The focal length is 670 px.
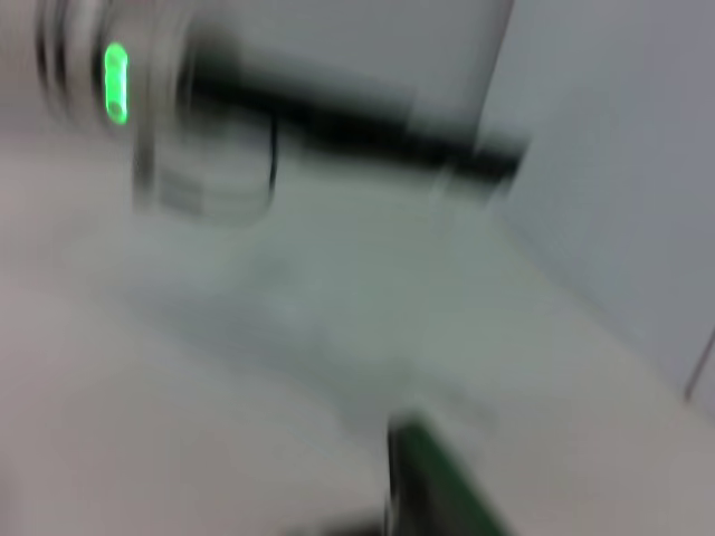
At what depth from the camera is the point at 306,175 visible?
2.258 feet

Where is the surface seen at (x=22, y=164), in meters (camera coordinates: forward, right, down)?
(0.558, -0.279, -0.087)

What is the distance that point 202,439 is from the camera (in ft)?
1.242

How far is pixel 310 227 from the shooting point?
608mm

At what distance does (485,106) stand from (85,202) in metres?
0.473

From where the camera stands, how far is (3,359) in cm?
39.3

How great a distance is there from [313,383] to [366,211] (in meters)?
0.264

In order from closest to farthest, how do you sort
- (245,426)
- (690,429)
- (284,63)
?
(245,426)
(690,429)
(284,63)

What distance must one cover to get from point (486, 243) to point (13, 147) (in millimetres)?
433

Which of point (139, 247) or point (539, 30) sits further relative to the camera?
point (539, 30)

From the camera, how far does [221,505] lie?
1.137 ft

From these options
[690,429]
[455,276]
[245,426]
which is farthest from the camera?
[455,276]

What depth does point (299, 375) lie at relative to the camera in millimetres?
439

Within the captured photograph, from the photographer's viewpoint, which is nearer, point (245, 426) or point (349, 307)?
point (245, 426)

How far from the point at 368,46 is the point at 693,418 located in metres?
0.484

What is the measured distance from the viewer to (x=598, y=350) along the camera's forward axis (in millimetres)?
550

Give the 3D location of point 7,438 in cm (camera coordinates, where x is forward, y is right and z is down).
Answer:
(35.0, -18.4, 8.6)

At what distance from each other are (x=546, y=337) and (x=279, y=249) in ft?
0.755

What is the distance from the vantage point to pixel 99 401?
38.5 centimetres

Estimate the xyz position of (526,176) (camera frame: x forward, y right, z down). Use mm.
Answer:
(704, 168, -98)

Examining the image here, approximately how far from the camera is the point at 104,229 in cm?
52.0

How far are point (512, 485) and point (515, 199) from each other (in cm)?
39.9

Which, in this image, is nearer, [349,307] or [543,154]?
[349,307]
